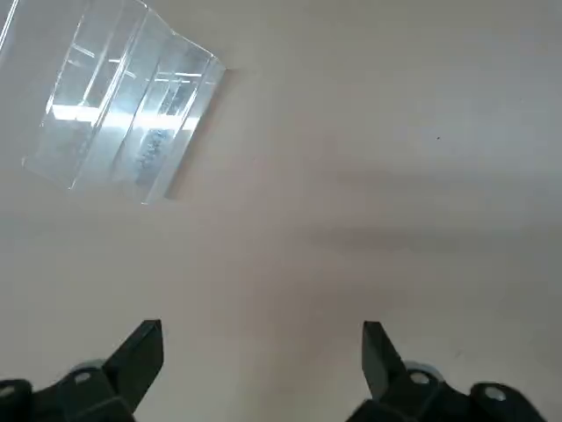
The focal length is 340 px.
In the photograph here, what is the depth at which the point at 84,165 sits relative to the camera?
552 millimetres

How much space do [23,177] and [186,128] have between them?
28.8cm

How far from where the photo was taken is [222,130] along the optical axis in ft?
1.80

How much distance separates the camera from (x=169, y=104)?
0.54 m

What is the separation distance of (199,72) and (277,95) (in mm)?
126

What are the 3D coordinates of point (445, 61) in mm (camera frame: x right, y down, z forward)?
(256, -243, 531)

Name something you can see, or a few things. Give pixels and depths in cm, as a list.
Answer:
- holder (124, 105): 53.4 cm

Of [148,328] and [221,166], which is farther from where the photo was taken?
[221,166]

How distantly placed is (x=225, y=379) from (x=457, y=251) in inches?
18.69

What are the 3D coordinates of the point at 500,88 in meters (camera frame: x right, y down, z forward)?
(0.349, -0.203, 0.539)

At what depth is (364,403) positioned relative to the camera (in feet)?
0.27

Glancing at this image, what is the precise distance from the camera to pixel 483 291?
0.60 meters

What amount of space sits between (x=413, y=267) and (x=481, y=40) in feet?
1.24

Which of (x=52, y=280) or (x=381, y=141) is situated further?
(x=52, y=280)

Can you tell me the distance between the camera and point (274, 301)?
60.0 cm

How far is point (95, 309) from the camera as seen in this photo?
60.3 cm

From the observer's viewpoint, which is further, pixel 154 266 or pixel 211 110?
pixel 154 266

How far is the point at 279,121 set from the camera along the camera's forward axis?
1.795 ft
